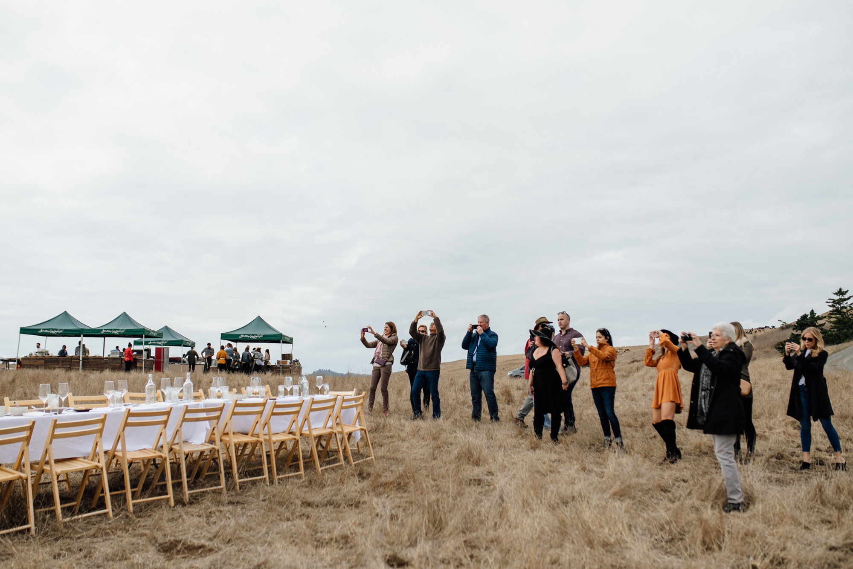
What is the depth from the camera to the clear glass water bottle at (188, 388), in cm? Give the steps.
Edges: (188, 371), (188, 402)
True size parallel to the image plane: about 34.6 cm
Size in the image = 402 - 371 = 31 px
Focal length: about 540 px
Depth = focal length * true size / size in the image = 540 * 34.6 / 31 = 602.7 cm
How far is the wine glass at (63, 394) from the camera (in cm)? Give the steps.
Edges: (64, 382), (62, 406)
True size parallel to the image plane: about 26.1 cm
Size in the image = sqrt((64 - 62)^2 + (406 - 382)^2) = 24 px
Depth = focal length * true size / size in the image = 540 * 26.1 / 24 = 587.2 cm
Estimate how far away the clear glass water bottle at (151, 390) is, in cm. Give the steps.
Edges: (150, 373), (150, 403)
True size parallel to the image plane: about 33.2 cm
Size in the image = 403 - 373 = 30 px
Depth = focal length * true size / size in the image = 540 * 33.2 / 30 = 597.6 cm
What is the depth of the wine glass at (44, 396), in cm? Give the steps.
Edges: (46, 383), (44, 407)
True size parallel to the image plane: about 25.0 cm
Size in the image = sqrt((46 - 44)^2 + (407 - 383)^2) = 24 px
Depth = focal length * true size / size in the image = 540 * 25.0 / 24 = 562.5 cm
